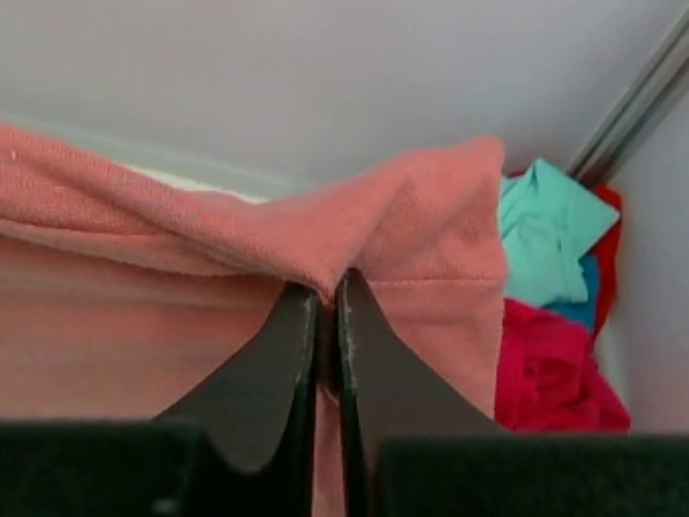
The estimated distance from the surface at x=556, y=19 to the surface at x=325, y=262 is 590mm.
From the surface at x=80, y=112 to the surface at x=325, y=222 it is 721mm.
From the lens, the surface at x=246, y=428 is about 75mm away.
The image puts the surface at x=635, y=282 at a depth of 702mm.
